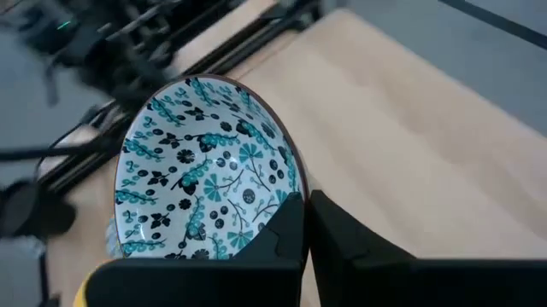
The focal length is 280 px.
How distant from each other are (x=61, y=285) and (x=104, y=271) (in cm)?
70.8

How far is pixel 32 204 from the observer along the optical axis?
54.1cm

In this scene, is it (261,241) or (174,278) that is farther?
(261,241)

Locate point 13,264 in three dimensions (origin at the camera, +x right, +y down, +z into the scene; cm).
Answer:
(-60.4, 25.3, 62.0)

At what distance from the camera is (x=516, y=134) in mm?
274

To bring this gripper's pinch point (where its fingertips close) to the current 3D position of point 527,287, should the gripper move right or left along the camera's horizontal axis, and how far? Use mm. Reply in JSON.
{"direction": "right", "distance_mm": 21}

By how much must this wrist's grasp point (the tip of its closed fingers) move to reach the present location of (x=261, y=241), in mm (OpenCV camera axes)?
(-14, 2, -44)

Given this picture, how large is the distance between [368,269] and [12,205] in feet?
2.519

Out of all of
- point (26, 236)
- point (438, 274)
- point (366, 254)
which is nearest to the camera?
point (438, 274)

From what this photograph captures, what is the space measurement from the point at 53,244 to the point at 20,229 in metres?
0.094

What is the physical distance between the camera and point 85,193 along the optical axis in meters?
0.634

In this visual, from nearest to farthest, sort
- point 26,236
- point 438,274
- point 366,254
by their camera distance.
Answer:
point 438,274 → point 366,254 → point 26,236

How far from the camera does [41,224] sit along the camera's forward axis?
1.712 feet

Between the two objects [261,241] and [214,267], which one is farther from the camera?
[261,241]

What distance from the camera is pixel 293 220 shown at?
76 millimetres

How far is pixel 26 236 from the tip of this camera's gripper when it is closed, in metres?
0.663

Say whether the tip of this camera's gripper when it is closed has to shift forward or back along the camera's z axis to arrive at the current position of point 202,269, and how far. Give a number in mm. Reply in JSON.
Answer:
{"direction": "back", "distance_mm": 76}

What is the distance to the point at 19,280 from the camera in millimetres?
594

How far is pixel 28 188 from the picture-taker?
0.569 metres

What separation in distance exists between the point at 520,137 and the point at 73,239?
0.785m

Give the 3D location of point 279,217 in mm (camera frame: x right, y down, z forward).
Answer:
(1, 18, 80)

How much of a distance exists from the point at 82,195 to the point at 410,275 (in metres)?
0.767

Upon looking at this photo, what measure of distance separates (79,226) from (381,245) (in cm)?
72.0

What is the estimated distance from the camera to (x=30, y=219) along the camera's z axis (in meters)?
0.527

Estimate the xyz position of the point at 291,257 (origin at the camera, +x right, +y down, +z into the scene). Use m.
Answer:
(0.003, 0.021, 0.057)

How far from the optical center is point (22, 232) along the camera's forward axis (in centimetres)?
52.3
